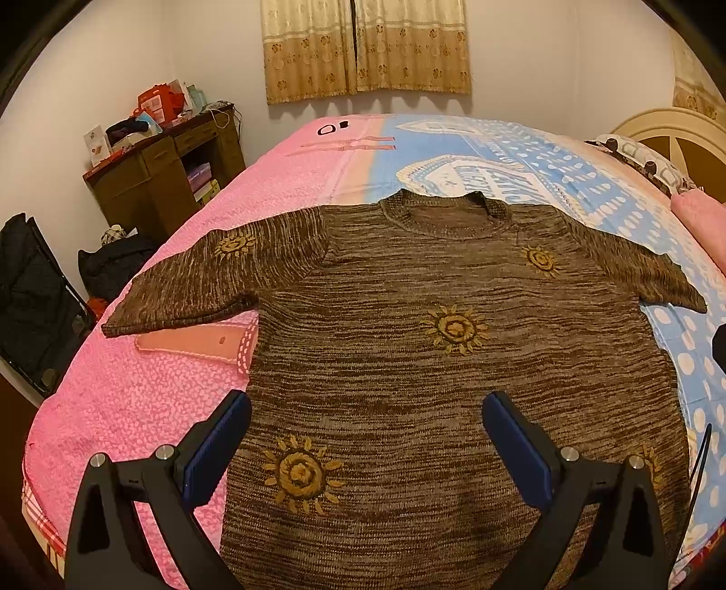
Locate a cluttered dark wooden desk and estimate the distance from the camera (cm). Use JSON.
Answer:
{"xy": [160, 173], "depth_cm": 105.9}

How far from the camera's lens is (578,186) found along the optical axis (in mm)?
396

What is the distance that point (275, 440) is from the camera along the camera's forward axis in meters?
0.168

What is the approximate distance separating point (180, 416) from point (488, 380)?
0.240 m

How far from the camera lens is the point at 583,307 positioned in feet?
0.735

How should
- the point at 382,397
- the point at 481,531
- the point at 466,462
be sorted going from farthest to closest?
the point at 382,397
the point at 466,462
the point at 481,531

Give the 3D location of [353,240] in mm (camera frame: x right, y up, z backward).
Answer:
(-14, 83, -312)

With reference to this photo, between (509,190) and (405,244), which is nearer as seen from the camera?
(405,244)

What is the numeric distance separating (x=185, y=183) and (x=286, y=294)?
1620 millimetres

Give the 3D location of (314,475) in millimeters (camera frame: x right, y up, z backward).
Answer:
(-32, -102, -152)

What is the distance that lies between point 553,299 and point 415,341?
0.156 m

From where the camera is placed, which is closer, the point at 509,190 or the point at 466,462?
the point at 466,462

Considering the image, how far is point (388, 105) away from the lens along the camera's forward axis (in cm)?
160.0

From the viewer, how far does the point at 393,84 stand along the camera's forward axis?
4.668 feet

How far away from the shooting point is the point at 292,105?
1611 mm

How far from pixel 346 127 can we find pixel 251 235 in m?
0.717

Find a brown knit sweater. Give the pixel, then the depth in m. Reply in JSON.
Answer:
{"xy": [409, 362], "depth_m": 0.206}

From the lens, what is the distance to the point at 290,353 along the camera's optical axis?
0.215 metres

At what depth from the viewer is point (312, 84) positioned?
56.67 inches
